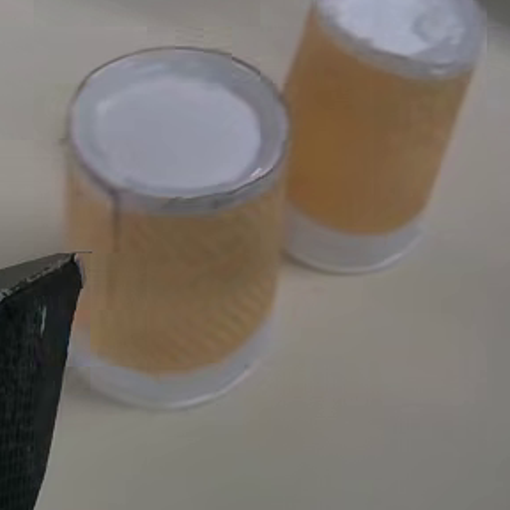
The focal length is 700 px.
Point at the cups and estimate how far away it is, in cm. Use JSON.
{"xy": [174, 227], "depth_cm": 16.2}
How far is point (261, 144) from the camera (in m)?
0.168
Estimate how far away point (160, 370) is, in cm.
19.8
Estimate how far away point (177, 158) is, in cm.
16.2
